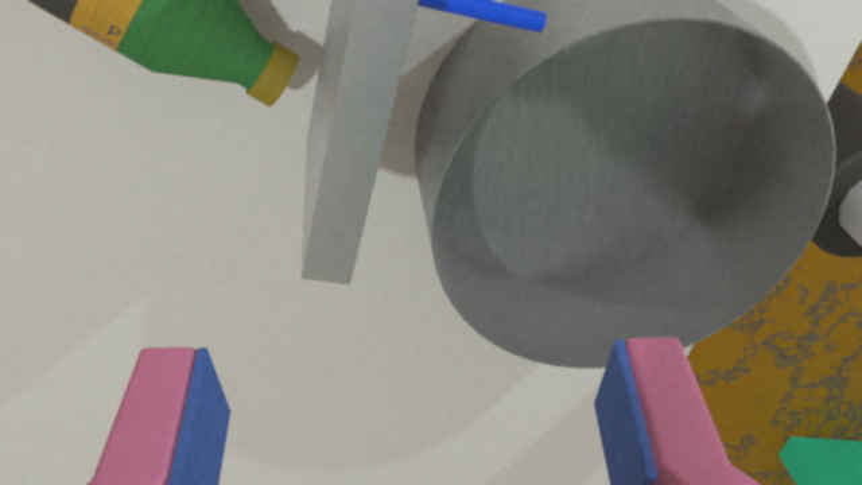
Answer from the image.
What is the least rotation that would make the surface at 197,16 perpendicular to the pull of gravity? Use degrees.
38
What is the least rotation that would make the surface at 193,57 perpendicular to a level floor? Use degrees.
64
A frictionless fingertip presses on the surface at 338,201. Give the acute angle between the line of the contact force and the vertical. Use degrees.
0
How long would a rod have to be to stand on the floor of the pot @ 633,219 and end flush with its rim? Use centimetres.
8
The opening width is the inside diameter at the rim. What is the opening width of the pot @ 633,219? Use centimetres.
21
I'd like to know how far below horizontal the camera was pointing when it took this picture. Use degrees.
55
